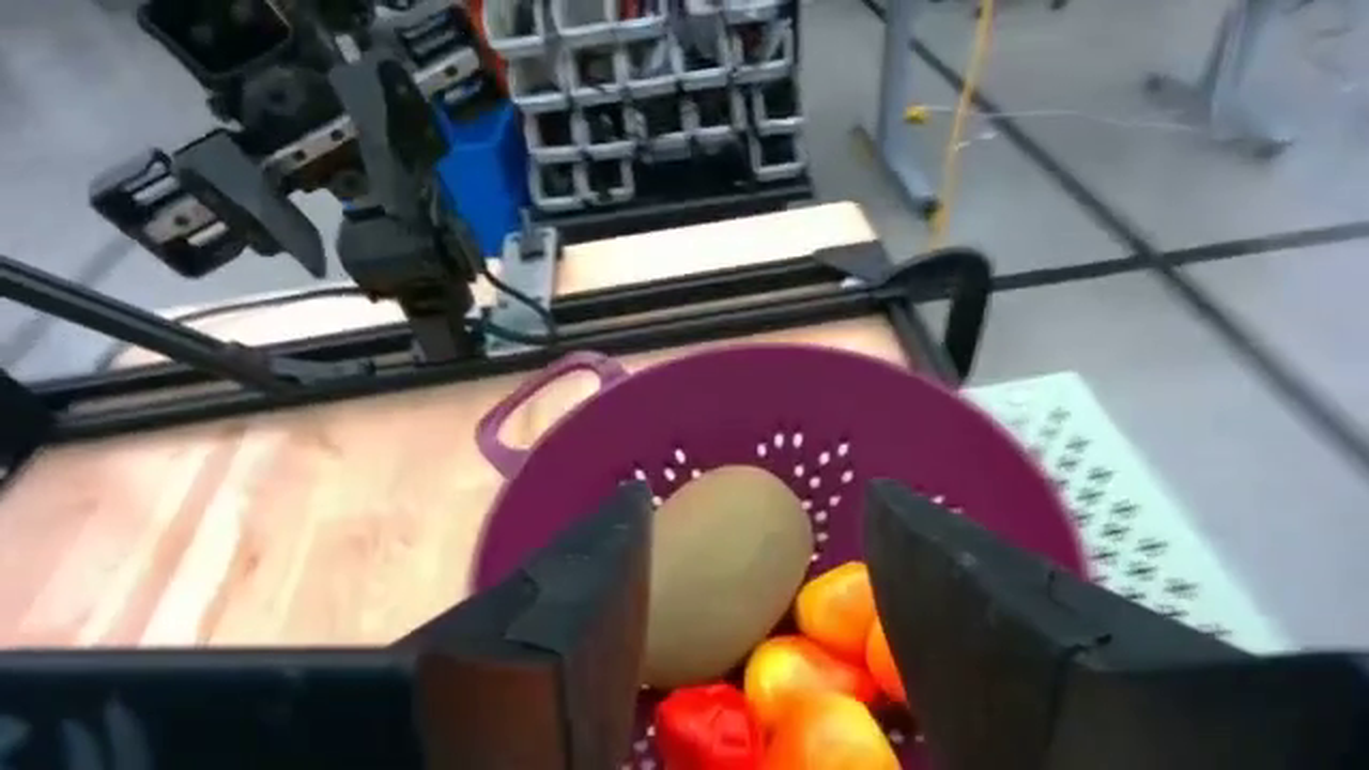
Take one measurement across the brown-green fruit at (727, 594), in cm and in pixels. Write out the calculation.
True size ≈ 6.0 cm
Opposite edges: (720, 676), (739, 467)
Apparent size = √((739 - 720)² + (676 - 467)²) = 210 px
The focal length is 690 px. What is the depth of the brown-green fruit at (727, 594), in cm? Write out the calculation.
Distance from the camera = focal length · true size / apparent size = 690 · 6.0 / 210 = 19.7 cm
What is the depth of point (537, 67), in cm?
202.1
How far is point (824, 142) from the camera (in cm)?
268.2
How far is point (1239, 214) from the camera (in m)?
2.06
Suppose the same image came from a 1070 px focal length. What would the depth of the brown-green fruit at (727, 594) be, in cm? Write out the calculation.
Distance from the camera = focal length · true size / apparent size = 1070 · 6.0 / 210 = 30.6 cm
